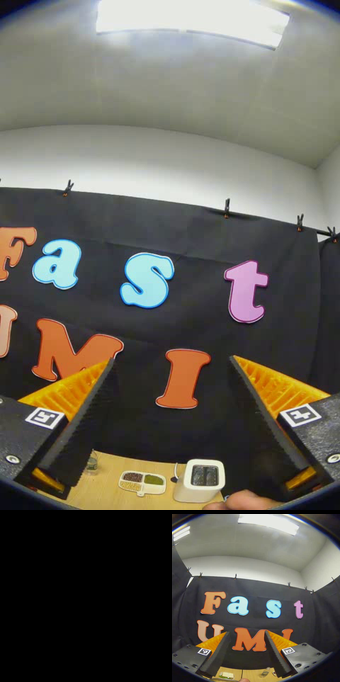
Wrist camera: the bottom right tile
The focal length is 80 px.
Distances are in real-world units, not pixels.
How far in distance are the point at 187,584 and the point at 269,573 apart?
175.1cm

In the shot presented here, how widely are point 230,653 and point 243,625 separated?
363 mm

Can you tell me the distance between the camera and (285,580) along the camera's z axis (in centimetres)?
173.8

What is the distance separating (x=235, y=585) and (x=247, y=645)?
0.743 metres

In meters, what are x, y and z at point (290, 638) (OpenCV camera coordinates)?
(0.386, 0.464, 0.604)

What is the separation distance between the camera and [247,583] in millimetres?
856

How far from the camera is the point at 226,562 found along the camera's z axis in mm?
1637

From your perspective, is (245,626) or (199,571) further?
(199,571)

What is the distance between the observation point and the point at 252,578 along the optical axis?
153.3 centimetres

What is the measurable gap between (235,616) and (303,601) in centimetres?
88.4

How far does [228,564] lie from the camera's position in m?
1.617

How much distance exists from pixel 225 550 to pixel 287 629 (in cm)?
251.8

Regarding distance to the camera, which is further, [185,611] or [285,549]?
[285,549]

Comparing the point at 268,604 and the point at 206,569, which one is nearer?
the point at 268,604

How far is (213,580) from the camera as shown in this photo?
0.820 m

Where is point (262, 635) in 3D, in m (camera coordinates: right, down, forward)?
(0.072, 0.386, 0.590)

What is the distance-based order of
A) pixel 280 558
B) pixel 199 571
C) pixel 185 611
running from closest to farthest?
pixel 185 611
pixel 199 571
pixel 280 558

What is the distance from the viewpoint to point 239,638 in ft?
1.799

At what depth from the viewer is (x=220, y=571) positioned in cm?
146.3

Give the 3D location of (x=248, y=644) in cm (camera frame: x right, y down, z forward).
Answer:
(-4.7, 47.6, 53.7)

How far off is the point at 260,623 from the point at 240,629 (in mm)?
186

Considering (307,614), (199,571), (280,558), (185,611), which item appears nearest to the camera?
(185,611)

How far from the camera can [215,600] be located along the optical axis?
700 millimetres
